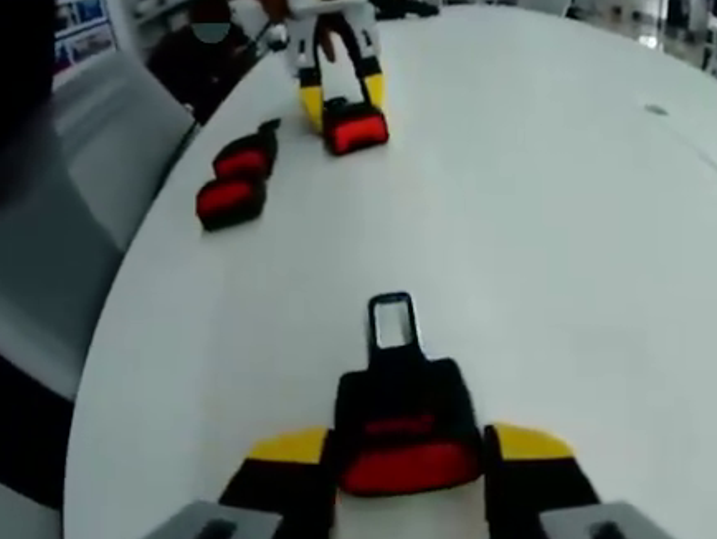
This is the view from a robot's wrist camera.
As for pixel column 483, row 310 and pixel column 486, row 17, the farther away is pixel column 486, row 17.
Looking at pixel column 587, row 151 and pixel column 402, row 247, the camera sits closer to pixel column 402, row 247.
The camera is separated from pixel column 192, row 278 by 22 cm.
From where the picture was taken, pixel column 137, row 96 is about 37 cm away.
